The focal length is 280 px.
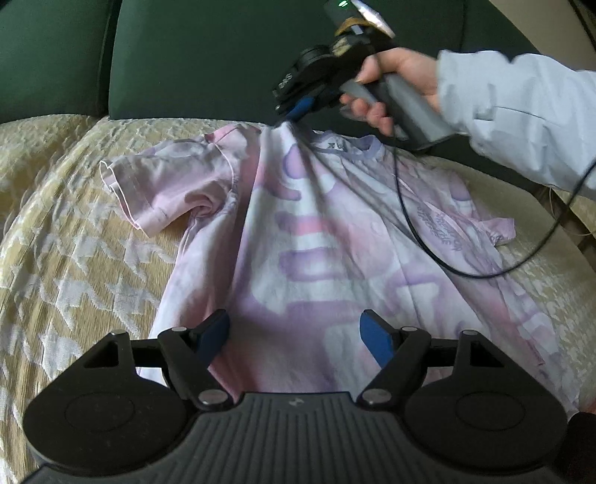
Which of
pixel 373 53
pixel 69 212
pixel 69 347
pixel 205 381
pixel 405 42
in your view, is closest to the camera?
pixel 205 381

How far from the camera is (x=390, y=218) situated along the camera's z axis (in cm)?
26.8

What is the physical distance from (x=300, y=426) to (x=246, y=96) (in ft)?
1.391

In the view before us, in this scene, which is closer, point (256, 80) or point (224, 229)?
point (224, 229)

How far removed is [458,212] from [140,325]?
37.8 cm

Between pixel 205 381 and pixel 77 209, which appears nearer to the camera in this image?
pixel 205 381

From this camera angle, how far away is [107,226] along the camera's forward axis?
0.178 meters

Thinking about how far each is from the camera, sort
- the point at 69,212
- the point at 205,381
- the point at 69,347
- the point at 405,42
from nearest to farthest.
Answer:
the point at 205,381 → the point at 69,347 → the point at 69,212 → the point at 405,42

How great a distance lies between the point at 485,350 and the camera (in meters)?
0.073

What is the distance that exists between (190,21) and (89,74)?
0.186 metres

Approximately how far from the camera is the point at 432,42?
1.100 feet

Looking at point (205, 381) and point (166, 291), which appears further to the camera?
point (166, 291)

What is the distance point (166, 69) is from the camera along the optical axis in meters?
0.314

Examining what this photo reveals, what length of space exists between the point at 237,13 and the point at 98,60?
230 millimetres

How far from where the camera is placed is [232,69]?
33.8cm

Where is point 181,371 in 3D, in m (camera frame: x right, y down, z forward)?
(-0.032, 0.034, 0.067)

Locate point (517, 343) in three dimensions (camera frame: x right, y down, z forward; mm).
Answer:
(195, 86, 180)

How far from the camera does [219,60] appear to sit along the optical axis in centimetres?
32.5

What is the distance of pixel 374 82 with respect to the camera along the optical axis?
226mm

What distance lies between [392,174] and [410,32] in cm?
25.5

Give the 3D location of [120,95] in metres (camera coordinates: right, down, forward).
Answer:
(-0.278, -0.236, 0.321)

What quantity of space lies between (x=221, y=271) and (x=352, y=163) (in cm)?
24.6

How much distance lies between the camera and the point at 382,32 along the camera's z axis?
0.207 meters
